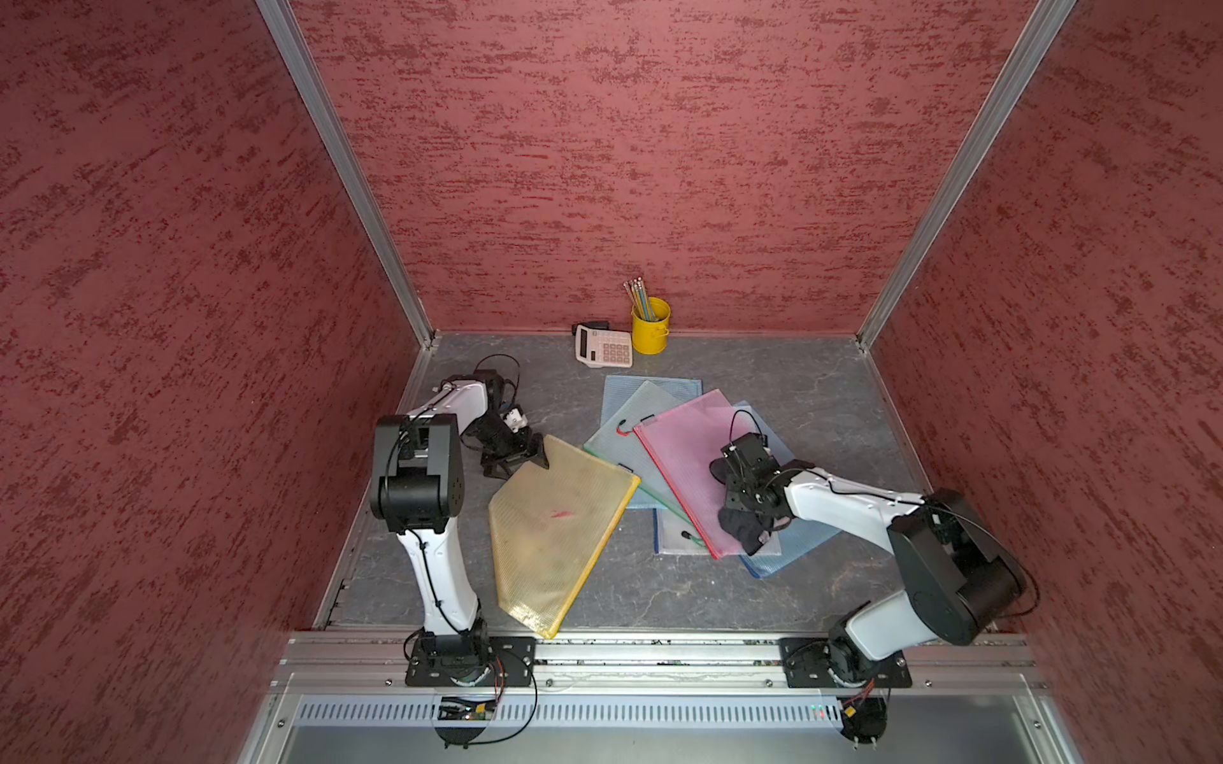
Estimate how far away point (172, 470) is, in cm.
57.1
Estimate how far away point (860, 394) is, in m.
1.119
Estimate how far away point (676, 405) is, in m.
1.078
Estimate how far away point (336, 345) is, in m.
0.881
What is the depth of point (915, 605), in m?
0.486
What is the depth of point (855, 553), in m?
0.876
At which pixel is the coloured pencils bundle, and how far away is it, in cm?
(636, 288), 109.7 cm
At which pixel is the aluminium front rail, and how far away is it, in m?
(575, 665), 0.765 m
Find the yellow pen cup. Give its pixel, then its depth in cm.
(649, 339), 115.9 cm
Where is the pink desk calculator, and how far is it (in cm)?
(599, 345), 117.7 cm
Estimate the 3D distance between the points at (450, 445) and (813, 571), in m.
0.696
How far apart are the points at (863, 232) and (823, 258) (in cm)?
9.5
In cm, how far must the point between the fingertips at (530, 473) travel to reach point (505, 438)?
13.5
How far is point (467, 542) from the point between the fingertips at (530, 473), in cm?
17.5
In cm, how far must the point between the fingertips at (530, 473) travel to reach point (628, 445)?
21.6
